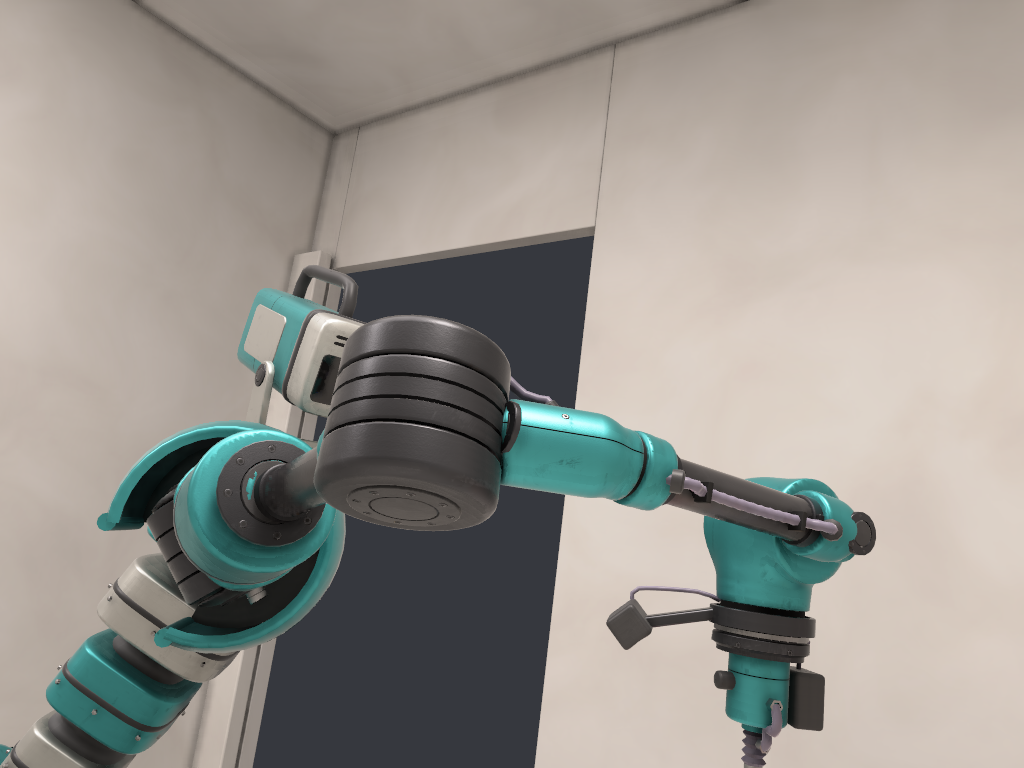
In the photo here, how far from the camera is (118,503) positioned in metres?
0.571

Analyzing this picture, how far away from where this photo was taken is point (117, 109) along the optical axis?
2258 millimetres

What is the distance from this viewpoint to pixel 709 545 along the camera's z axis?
0.522 meters

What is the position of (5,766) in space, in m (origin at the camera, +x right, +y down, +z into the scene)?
(-0.457, 0.345, 0.656)

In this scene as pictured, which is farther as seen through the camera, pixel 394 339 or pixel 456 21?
pixel 456 21

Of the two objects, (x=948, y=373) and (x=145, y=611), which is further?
(x=948, y=373)

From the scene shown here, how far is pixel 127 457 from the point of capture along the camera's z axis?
2.266 metres

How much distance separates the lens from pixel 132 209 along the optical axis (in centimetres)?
229.1

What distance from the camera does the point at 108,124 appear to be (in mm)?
2235

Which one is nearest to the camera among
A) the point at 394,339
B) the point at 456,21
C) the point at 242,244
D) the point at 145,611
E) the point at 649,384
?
the point at 394,339

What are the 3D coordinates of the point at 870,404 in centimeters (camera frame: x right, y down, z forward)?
(76.5, 4.4, 155.1)

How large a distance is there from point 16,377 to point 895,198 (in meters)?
2.306

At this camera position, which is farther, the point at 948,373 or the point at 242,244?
the point at 242,244

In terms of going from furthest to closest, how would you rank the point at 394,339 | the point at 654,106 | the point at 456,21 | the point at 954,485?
the point at 456,21 → the point at 654,106 → the point at 954,485 → the point at 394,339

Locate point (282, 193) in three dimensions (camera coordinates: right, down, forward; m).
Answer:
(-0.868, -0.721, 2.749)

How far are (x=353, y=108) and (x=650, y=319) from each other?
1.550 m

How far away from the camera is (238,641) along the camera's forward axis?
56.7 centimetres

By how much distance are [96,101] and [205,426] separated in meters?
2.100

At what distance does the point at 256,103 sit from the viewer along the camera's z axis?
266.3 centimetres

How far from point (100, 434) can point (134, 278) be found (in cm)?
49.7

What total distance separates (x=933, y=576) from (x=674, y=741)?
655mm

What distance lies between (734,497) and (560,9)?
204.2 centimetres

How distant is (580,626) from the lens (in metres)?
1.813
